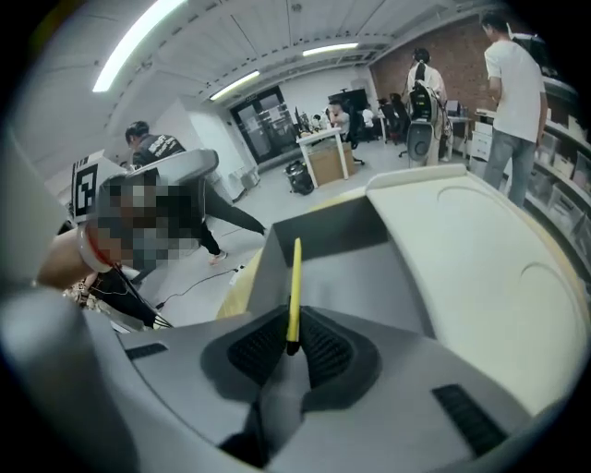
Taking depth into account, what's the distance between the spot at pixel <213, 260> and the spot at pixel <302, 173>? (in m) Tell me briefly.
=> Approximately 1.91 m.
Is the spot at pixel <399, 183> nearer to the point the photo was taken from than the spot at pixel <213, 260>?
=> yes
Could you estimate how far the spot at pixel <235, 175> is from the camera? (in m) Tell me briefly.
=> It's about 3.48 m away.
Which one is less deep in the scene, the spot at pixel <269, 113> or the spot at pixel <271, 219>? Tell me briefly.
=> The spot at pixel <271, 219>, by the look of it.
Looking at this photo, what's the depth of the spot at pixel <211, 224>? (in m) Tell me briefly.
=> Its depth is about 2.95 m.
In this picture, how far from the camera is the spot at pixel <302, 173>? (in m) Tell me briefly.
=> 2.11 m from the camera.
